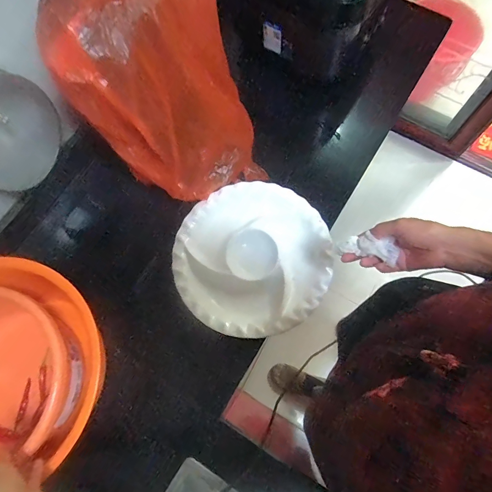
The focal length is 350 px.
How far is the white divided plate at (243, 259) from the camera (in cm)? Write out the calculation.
Edge pixels: (171, 255), (335, 255)
Actual size ≈ 30.8 cm
Apparent size = 335 - 171 = 164 px
Distance from the camera = focal length · actual size / apparent size = 350 · 30.8 / 164 = 65.7 cm
